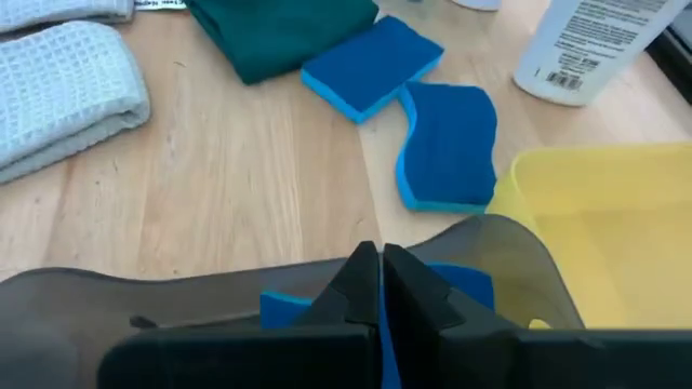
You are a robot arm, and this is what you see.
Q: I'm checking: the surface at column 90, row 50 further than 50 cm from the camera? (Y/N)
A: N.
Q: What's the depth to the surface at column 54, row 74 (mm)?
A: 234 mm.
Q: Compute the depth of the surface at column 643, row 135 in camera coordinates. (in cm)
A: 28.4 cm.
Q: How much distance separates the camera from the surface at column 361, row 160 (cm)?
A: 24.5 cm.
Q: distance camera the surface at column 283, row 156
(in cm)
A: 24.1 cm.
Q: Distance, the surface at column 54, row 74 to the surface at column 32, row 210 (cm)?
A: 9.6 cm.
